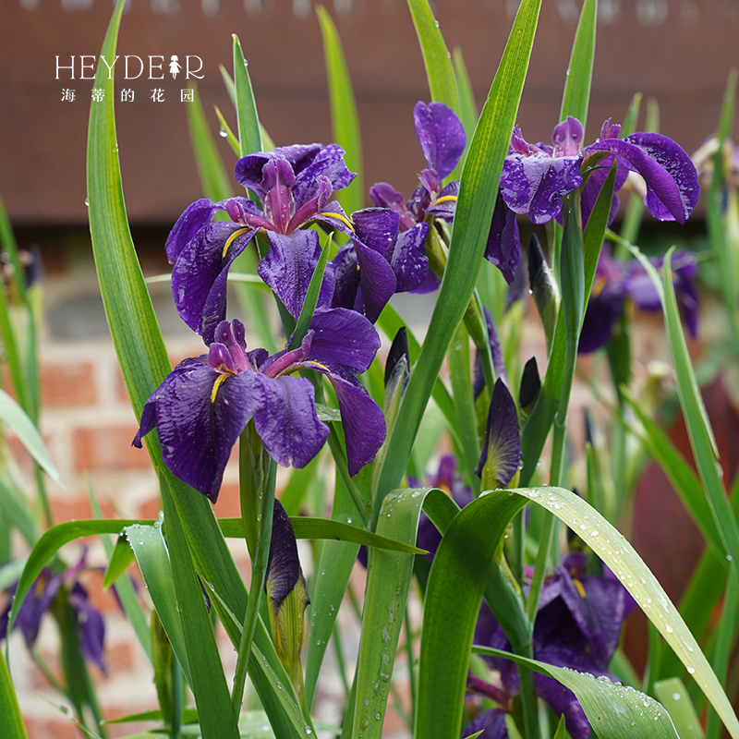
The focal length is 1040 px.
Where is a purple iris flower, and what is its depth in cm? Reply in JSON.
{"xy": [264, 399], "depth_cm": 47.4}
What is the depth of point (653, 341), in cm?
162.0
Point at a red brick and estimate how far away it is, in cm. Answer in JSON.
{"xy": [108, 448], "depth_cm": 144.0}
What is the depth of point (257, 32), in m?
1.371
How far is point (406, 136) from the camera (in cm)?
144.6
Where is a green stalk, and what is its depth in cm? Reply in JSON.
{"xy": [261, 542], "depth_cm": 49.3}
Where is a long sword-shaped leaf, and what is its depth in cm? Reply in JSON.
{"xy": [342, 111], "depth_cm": 77.3}
